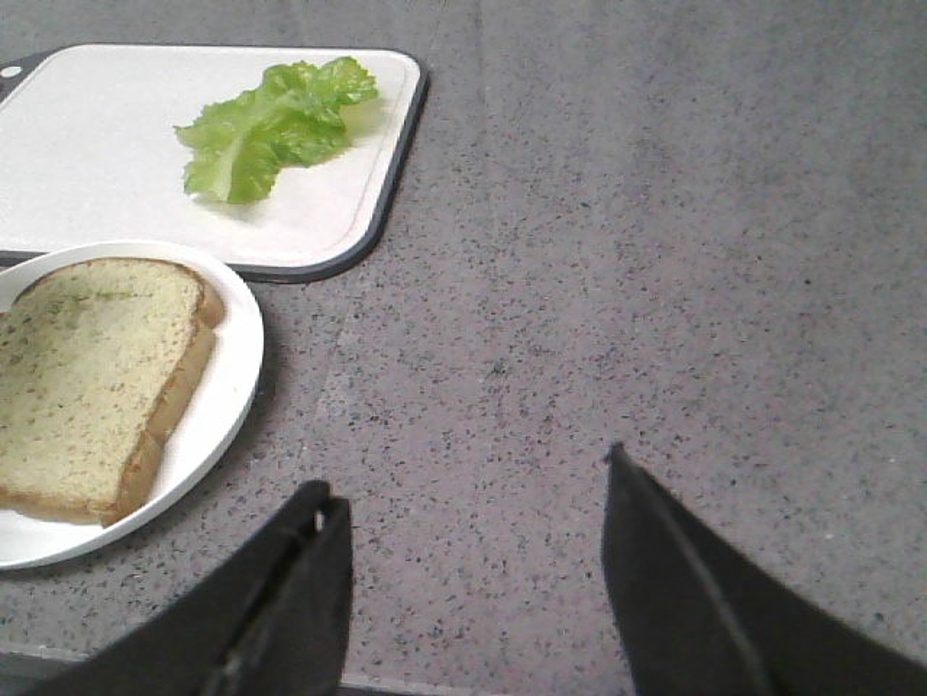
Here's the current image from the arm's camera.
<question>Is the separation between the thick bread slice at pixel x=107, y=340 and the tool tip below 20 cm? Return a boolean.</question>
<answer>False</answer>
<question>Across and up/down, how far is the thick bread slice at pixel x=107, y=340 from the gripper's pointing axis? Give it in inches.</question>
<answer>It's 6.7 in left and 2.0 in down.</answer>
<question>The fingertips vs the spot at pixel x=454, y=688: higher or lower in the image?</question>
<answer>In the image, the fingertips appear higher than the spot at pixel x=454, y=688.</answer>
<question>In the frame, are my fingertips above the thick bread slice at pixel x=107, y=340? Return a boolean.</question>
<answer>False.</answer>
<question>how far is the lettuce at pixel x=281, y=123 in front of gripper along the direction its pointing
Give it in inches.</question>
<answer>Around 14.7 in to go.</answer>
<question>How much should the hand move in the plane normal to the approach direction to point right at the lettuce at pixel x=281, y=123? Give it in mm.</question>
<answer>It's 118 mm left and 35 mm up.</answer>
